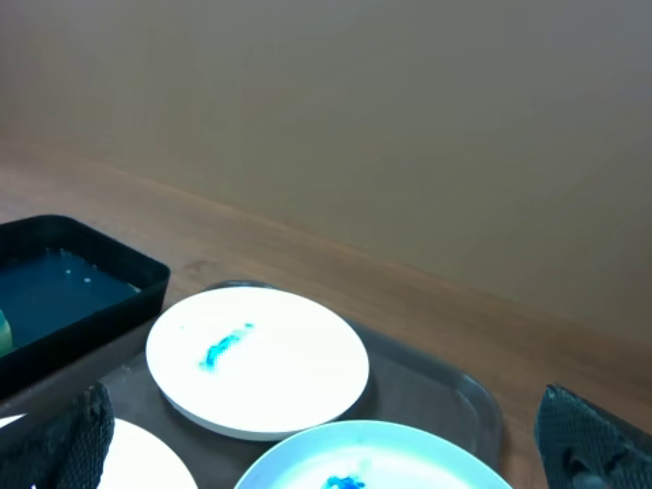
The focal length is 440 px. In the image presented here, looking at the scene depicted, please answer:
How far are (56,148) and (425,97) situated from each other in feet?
2.198

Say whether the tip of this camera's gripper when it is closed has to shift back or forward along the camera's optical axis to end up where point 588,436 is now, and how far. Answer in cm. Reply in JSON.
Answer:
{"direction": "back", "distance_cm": 1.8}

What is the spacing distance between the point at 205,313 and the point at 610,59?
501mm

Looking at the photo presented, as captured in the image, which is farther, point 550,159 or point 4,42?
point 4,42

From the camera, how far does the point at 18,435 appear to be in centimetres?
6.8

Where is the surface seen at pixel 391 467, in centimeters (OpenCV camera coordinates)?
(4.6, 15.6, 30.7)

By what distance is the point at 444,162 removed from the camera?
57.1 cm

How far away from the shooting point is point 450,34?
51.9 cm

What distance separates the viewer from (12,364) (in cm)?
29.5

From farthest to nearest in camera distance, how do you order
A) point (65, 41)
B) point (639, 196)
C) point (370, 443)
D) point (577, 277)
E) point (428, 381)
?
1. point (65, 41)
2. point (577, 277)
3. point (639, 196)
4. point (428, 381)
5. point (370, 443)

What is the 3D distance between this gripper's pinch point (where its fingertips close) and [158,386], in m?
0.286

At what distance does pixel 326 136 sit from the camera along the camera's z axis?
2.022ft

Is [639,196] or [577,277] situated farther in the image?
[577,277]

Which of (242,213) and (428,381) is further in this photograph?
(242,213)

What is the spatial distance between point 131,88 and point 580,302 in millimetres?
736

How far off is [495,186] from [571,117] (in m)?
0.114

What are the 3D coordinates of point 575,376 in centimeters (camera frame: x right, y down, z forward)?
(26.6, 14.2, 46.9)

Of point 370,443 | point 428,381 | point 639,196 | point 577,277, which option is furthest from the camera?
point 577,277

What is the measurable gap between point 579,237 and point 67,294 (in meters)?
0.578

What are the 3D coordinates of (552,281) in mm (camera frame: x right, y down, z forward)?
(295, 49, 574)

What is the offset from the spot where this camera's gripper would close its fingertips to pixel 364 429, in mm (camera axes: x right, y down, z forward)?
(28, 97, 218)

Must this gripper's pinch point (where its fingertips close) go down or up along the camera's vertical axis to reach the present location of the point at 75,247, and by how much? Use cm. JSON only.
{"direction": "up", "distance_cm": 3.1}

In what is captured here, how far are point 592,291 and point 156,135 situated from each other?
0.681 m

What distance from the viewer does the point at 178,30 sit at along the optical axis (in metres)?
0.642

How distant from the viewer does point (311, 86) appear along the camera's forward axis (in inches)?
23.61

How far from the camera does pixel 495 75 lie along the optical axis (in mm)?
517

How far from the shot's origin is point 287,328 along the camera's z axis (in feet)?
1.406
